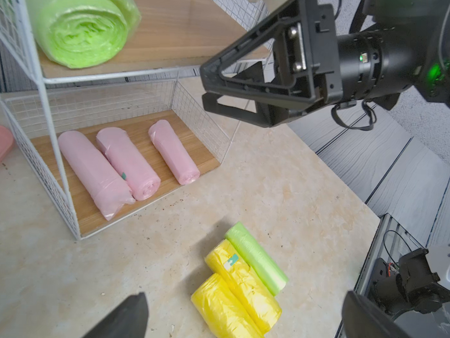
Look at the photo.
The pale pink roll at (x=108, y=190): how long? 14 centimeters
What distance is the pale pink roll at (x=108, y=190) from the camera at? 31 centimeters
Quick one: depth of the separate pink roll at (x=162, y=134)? 42 centimeters
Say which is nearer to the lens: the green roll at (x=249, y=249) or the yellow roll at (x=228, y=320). The yellow roll
